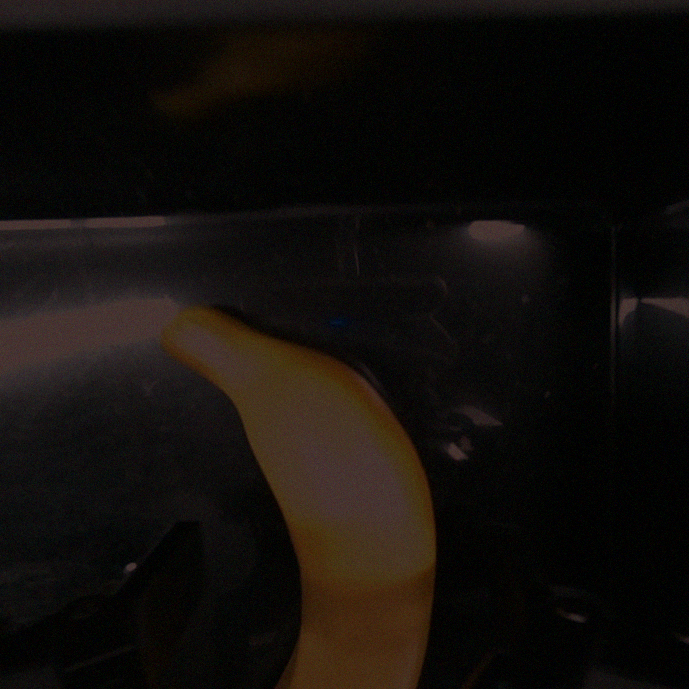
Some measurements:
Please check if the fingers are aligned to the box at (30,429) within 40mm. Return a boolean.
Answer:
False
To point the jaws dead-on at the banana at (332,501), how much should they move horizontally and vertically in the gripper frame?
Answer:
The move is 1mm left and 29mm up.
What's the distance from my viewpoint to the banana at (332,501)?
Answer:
It's roughly 133mm from the lens.
